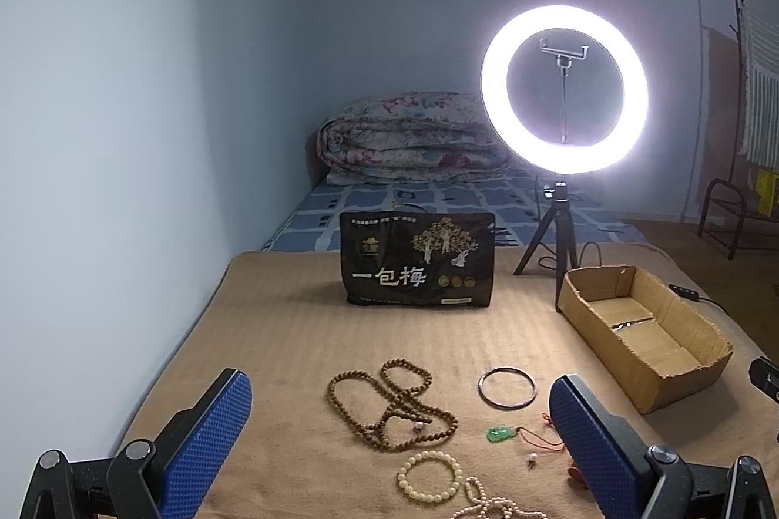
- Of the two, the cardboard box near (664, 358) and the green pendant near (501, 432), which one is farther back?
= cardboard box
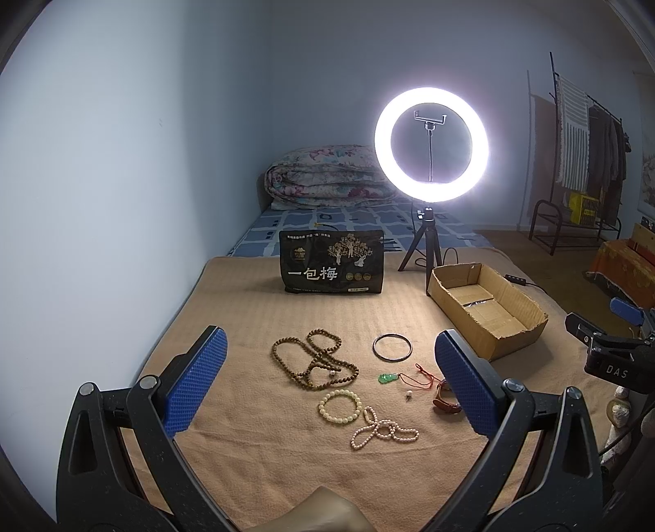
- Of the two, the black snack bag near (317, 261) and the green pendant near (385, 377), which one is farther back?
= black snack bag
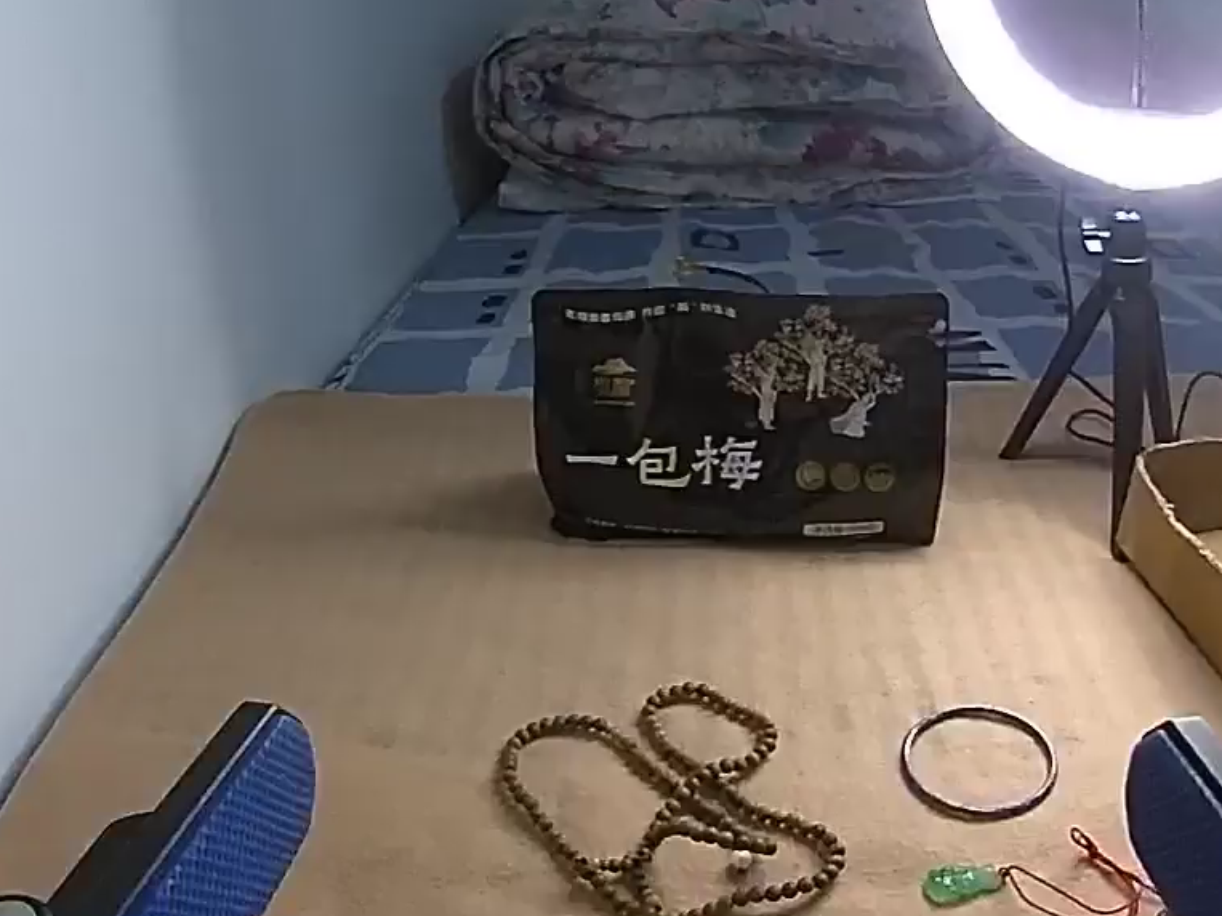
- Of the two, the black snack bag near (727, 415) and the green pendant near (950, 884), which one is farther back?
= black snack bag
